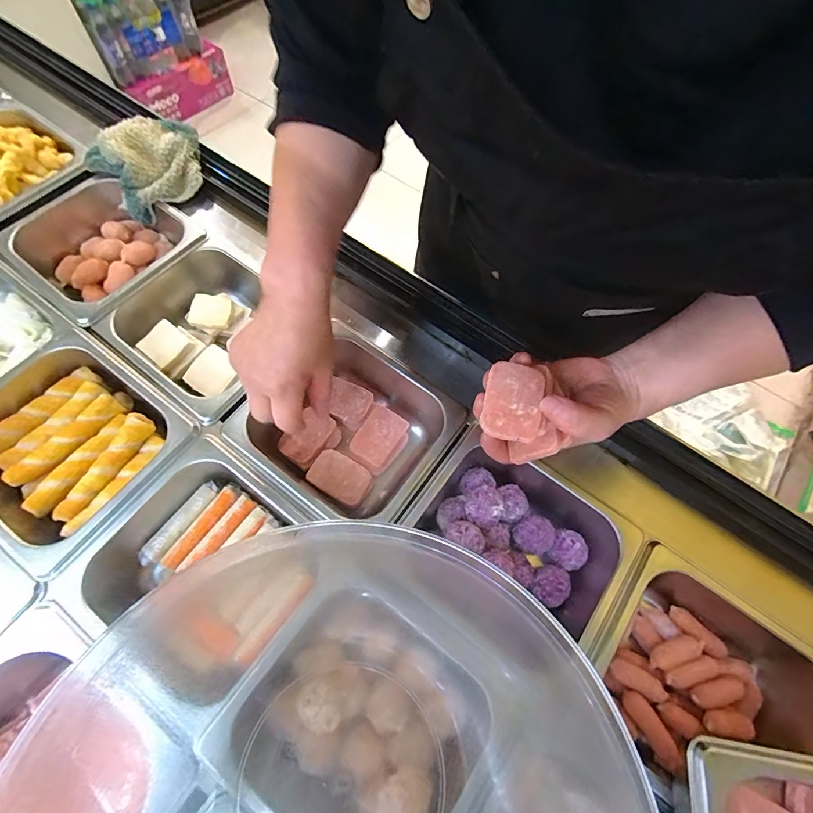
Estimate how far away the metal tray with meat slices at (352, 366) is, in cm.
39.9
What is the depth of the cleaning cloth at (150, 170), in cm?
45.5
